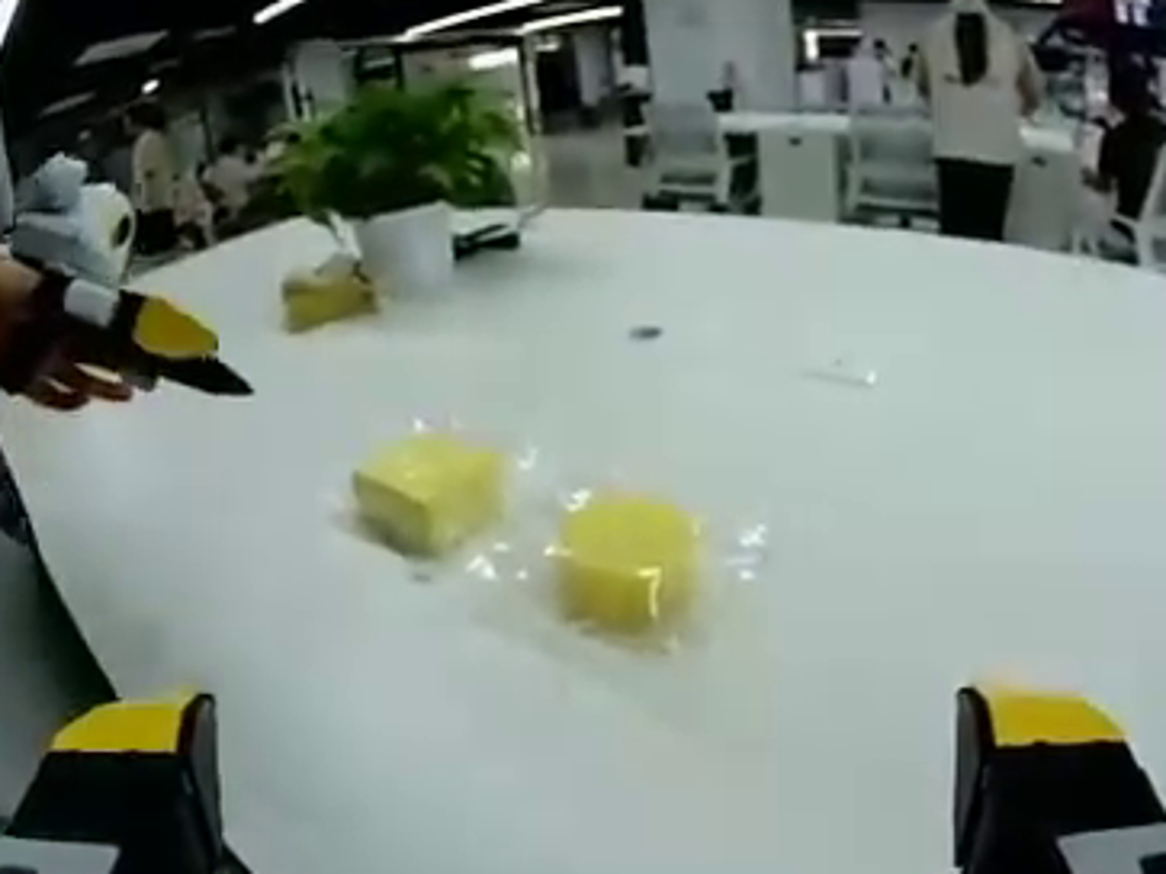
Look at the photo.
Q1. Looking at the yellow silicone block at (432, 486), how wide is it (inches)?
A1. 4.0 in

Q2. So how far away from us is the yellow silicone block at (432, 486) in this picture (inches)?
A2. 16.6 in

